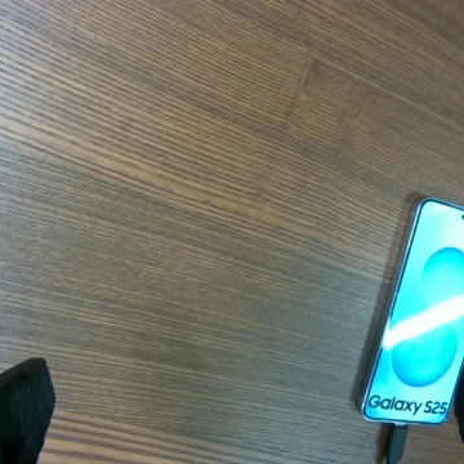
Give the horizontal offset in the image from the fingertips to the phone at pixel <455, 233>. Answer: 12.5 cm right.
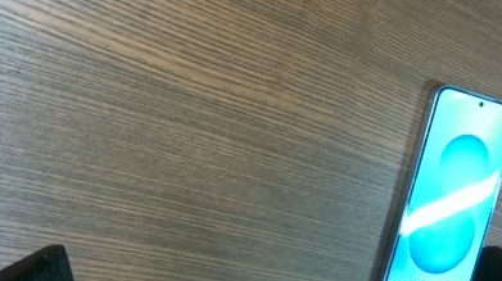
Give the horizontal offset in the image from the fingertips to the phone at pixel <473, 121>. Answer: 12.5 cm right.
